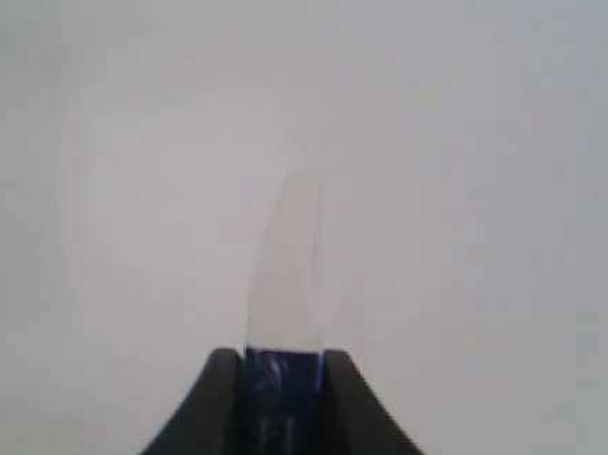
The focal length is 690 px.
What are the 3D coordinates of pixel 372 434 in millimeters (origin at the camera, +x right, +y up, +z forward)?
(9, -26, 89)

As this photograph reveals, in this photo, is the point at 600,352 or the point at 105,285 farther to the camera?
the point at 600,352

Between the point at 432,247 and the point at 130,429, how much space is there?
0.279 meters

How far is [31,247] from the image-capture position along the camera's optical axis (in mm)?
476

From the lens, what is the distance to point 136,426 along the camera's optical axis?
1.814 ft

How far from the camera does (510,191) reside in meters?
0.500

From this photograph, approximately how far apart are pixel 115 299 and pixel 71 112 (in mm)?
141

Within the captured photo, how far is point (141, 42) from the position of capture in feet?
1.416

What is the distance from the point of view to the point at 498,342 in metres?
0.555

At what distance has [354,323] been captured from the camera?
53.2 centimetres

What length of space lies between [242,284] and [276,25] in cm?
18.7

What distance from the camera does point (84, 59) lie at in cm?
43.1

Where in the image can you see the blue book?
[285, 429]

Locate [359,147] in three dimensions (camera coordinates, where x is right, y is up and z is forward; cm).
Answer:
(3.8, 5.5, 47.4)

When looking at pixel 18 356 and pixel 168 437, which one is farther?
pixel 18 356

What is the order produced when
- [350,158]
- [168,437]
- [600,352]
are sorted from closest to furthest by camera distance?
[168,437]
[350,158]
[600,352]

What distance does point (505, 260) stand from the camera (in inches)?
20.54

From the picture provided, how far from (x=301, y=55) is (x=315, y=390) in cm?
36.7
